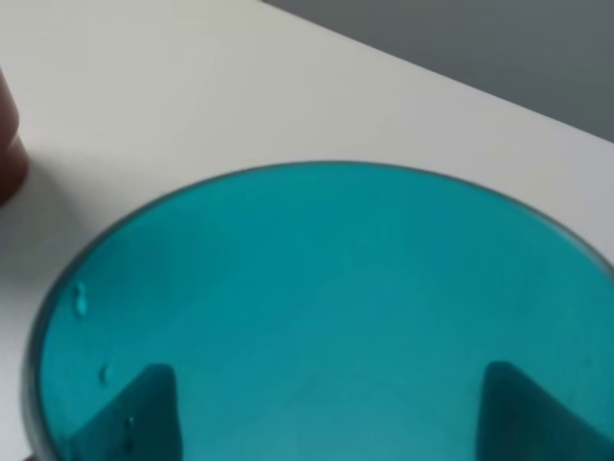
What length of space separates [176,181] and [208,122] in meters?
0.050

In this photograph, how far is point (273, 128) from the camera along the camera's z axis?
312mm

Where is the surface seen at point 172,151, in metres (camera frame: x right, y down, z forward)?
(-0.070, -0.041, 0.300)

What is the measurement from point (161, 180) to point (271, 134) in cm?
6.3

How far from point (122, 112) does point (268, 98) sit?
0.264 feet

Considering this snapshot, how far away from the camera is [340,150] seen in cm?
29.7

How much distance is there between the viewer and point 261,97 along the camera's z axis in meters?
0.333

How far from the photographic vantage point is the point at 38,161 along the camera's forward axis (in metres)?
0.293

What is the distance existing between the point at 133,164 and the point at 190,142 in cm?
3.1

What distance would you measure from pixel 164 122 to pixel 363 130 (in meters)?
0.107

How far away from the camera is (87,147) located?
30.3 cm

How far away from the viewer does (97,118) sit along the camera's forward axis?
0.319m

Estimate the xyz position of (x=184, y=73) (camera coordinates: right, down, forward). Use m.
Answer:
(-0.074, -0.094, 0.349)

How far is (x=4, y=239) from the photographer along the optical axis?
256 millimetres

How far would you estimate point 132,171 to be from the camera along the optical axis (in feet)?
0.948

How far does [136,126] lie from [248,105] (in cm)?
6.2

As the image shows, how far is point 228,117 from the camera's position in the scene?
32.0cm

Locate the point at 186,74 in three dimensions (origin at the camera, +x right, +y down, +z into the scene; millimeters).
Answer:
(-73, -93, 348)
